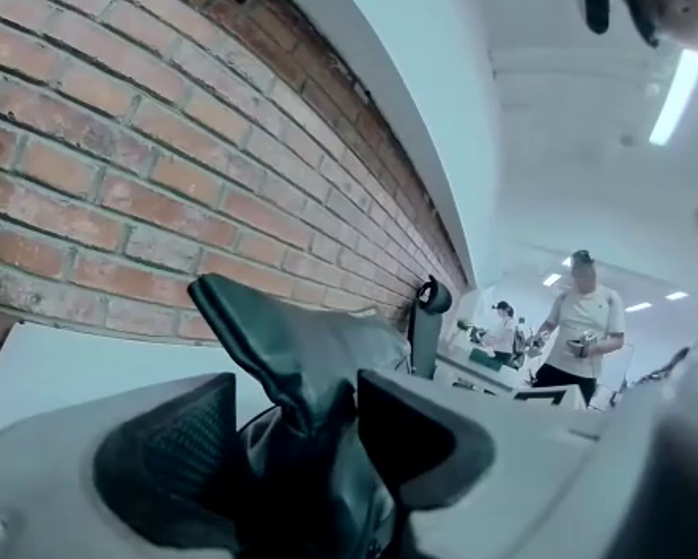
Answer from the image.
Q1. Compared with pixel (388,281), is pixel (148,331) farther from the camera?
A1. No

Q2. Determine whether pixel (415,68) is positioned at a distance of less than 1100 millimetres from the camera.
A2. Yes

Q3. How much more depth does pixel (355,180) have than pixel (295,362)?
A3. Around 523 millimetres

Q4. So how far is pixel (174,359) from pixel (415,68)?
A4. Around 825 millimetres

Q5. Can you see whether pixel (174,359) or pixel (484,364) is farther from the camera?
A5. Pixel (484,364)

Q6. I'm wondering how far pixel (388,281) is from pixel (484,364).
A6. Around 1280 millimetres

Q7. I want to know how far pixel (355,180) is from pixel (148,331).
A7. Around 589 millimetres

